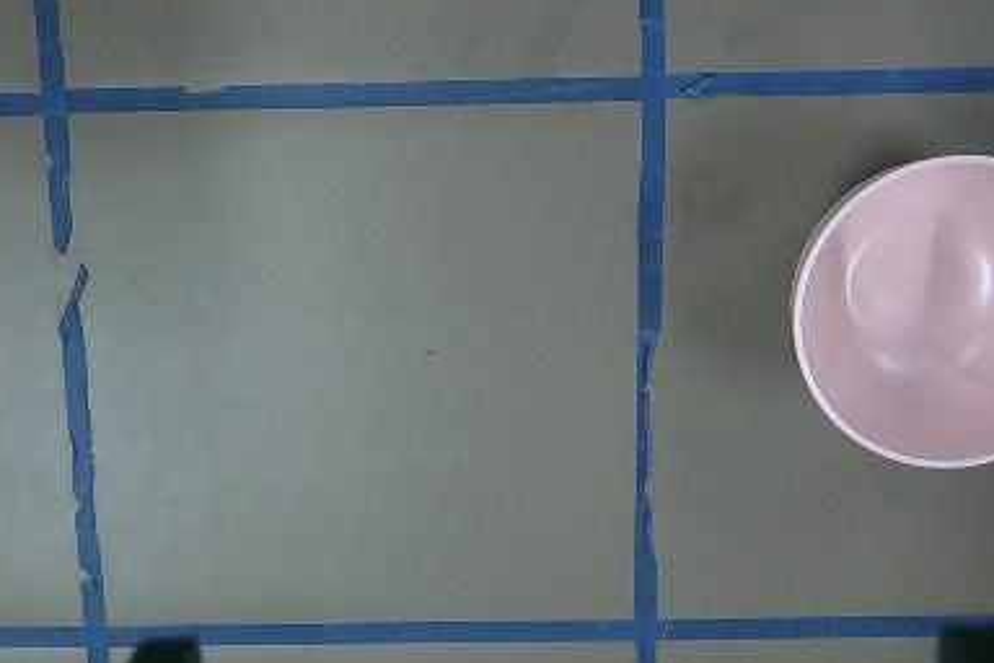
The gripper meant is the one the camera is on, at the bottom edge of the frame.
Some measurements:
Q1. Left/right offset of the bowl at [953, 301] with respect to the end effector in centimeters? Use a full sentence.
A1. The arm's lateral step to align the jaws with the bowl at [953, 301] is 18.4cm right.

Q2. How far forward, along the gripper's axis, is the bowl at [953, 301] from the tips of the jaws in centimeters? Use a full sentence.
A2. Only counting the approach direction, the bowl at [953, 301] is forward of the fingertip plane by 34.1cm.

